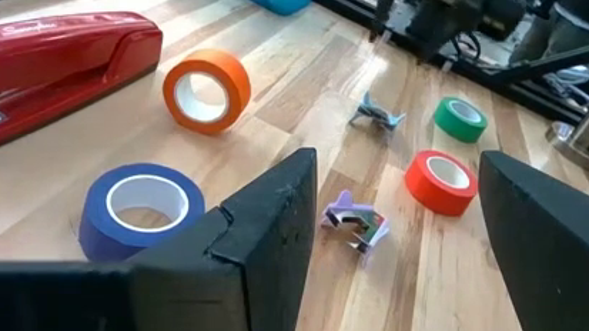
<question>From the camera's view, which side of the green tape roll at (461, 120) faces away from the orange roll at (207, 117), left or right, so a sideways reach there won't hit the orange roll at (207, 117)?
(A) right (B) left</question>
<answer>A</answer>
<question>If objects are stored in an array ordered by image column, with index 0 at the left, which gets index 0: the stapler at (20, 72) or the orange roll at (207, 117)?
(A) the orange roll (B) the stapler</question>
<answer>B</answer>
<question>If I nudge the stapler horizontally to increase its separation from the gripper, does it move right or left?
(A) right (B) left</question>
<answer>B</answer>
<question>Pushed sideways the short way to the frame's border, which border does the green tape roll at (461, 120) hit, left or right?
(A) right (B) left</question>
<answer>A</answer>
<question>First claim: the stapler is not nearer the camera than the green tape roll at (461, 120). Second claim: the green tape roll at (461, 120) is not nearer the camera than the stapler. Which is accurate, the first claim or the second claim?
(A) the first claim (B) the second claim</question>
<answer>B</answer>
